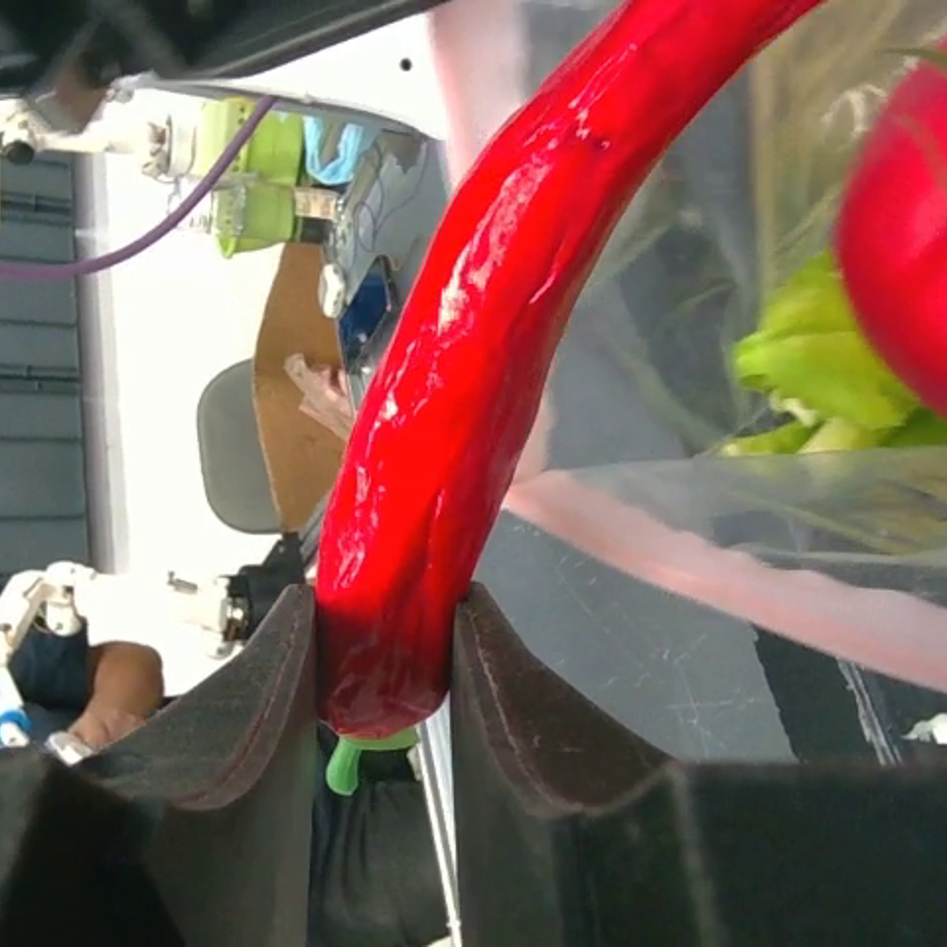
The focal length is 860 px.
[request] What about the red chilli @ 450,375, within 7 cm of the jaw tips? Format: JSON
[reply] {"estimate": true}
